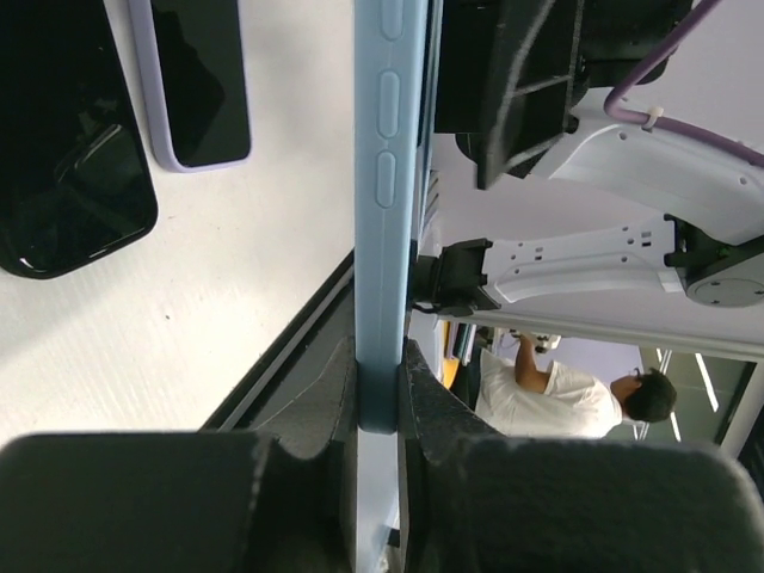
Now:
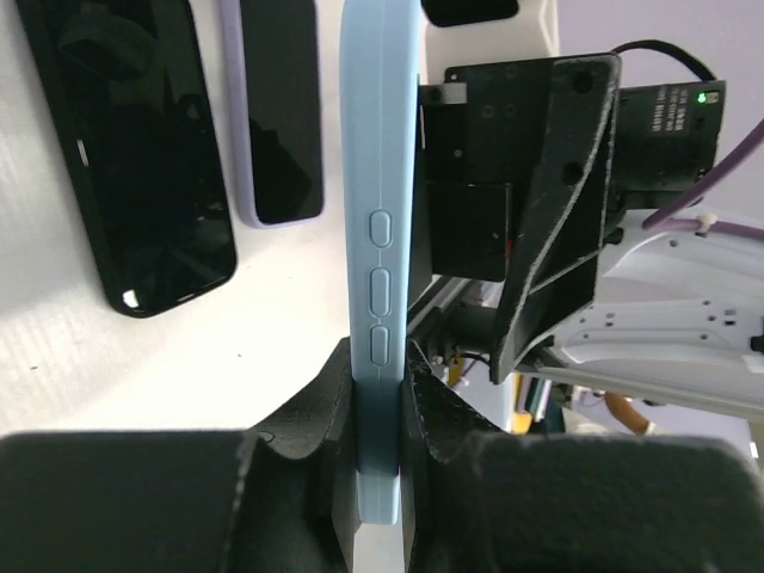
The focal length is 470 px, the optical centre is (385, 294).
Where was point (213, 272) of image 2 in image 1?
[129, 223]
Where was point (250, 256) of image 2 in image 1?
[171, 204]
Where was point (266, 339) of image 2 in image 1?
[195, 298]
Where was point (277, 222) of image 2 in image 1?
[199, 164]
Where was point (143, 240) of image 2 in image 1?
[37, 184]
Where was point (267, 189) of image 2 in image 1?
[187, 125]
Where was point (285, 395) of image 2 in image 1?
[220, 357]
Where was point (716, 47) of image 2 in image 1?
out of view
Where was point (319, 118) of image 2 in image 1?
[240, 44]
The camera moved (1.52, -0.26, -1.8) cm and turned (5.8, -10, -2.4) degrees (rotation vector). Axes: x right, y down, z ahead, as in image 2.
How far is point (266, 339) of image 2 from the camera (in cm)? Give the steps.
Match in image 1: (195, 298)
Lens distortion: small
With the camera's turn undone = (195, 298) rotated by (-5.8, 10, 2.4) degrees = (283, 338)
Parallax in x = 283 − 266 = 17 px
Pixels from centre = 283 − 385 = -102 px
Depth = (focal length × move right − pixels from centre × move ahead) ÷ parallax = (470 × 1.52 − (-102) × (-1.8)) ÷ 17 = (714.4 − 183.6) ÷ 17 = 530.8 ÷ 17 = 31.2 cm
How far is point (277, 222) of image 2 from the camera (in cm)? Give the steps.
Match in image 1: (199, 164)
Lens distortion: small
With the camera's turn undone = (199, 164) rotated by (-5.8, 10, 2.4) degrees = (296, 214)
Parallax in x = 296 − 277 = 19 px
Pixels from centre = 296 − 385 = -89 px
Depth = (focal length × move right − pixels from centre × move ahead) ÷ parallax = (470 × 1.52 − (-89) × (-1.8)) ÷ 19 = (714.4 − 160.2) ÷ 19 = 554.2 ÷ 19 = 29.2 cm
